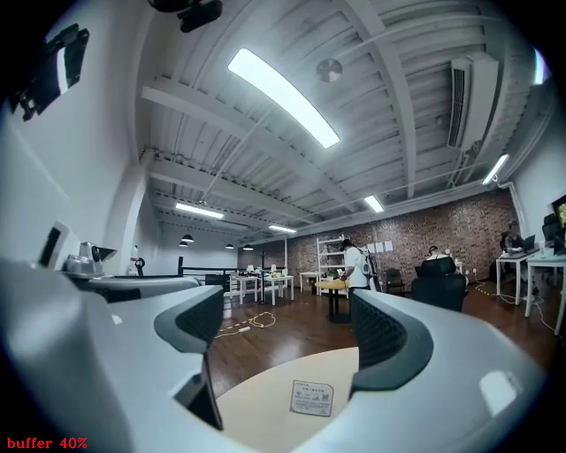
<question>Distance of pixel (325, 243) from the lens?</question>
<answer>14.9 ft.</answer>
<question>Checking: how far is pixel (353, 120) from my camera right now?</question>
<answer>4.6 ft.</answer>
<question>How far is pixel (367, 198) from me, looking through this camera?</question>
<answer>7.6 ft.</answer>
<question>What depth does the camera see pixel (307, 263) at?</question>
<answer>17.1 ft.</answer>
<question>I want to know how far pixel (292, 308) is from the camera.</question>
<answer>9.7 ft.</answer>
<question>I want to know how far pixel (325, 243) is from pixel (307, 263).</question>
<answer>4.1 ft.</answer>
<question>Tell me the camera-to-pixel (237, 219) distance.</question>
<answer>15.4 ft.</answer>
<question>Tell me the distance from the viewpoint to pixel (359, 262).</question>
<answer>5.9 ft.</answer>
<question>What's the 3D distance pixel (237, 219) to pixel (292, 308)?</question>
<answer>11.2 ft.</answer>
